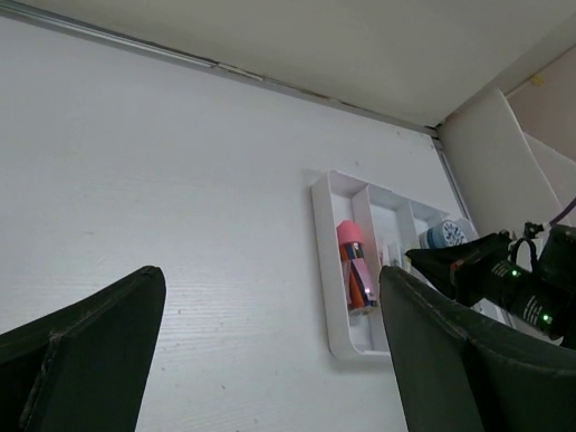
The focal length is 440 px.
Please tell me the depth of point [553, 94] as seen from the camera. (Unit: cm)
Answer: Close to 92.3 cm.
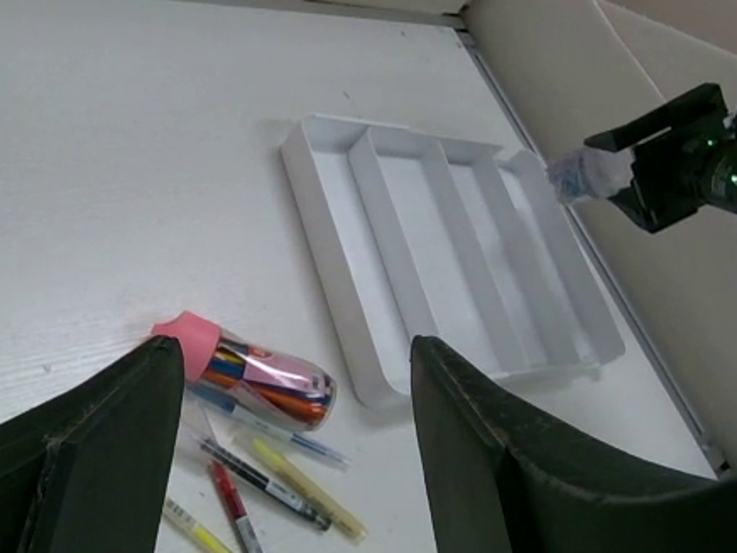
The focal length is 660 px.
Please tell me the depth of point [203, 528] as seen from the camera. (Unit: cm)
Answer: Close to 40.8 cm.
